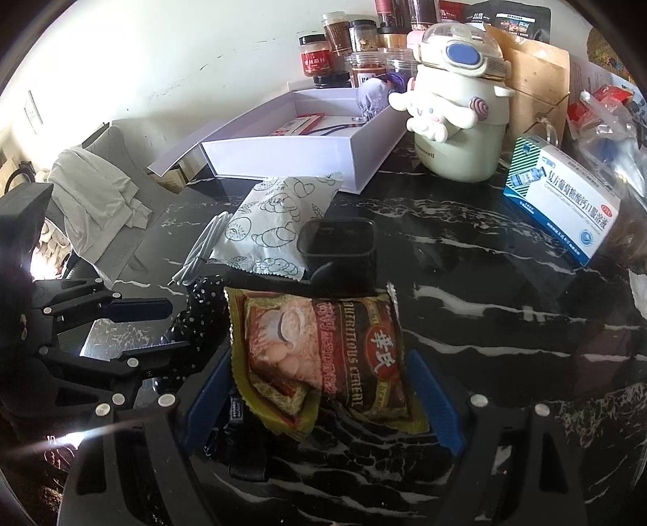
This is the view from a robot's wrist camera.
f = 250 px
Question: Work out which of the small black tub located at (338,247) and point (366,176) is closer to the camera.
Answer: small black tub located at (338,247)

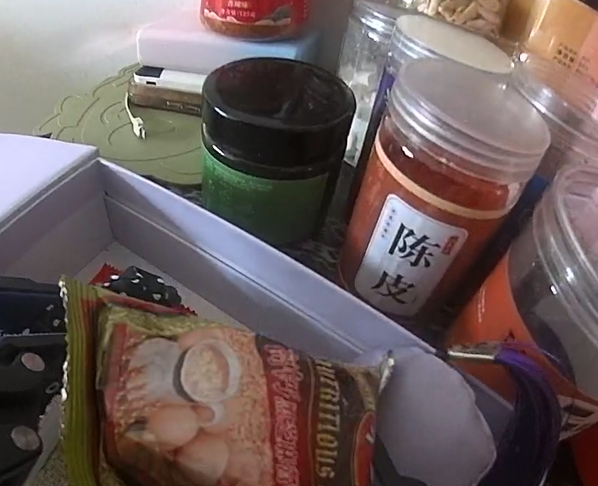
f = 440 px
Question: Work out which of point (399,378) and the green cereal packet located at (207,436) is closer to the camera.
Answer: green cereal packet located at (207,436)

